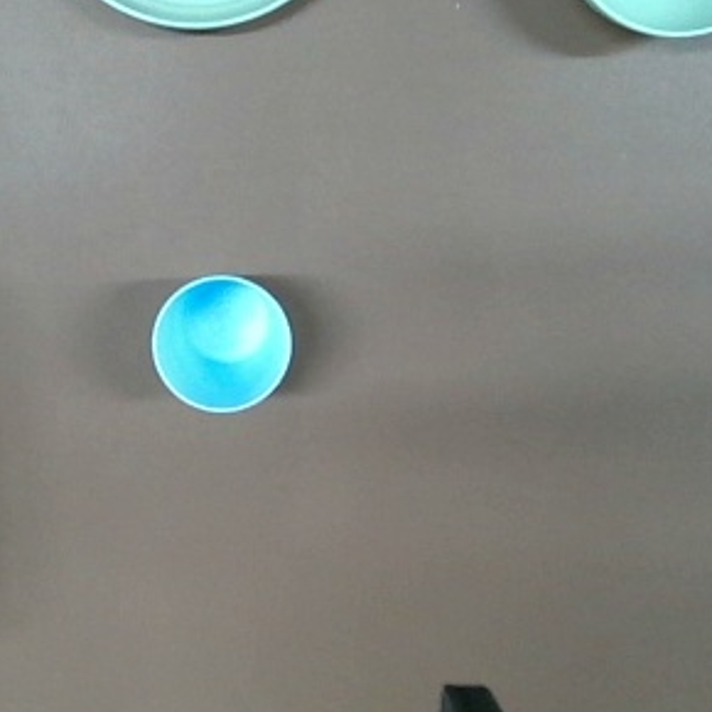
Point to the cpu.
I can't tell, because I don't see any cpu.
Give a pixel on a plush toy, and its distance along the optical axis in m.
I don't see any plush toy in this image.
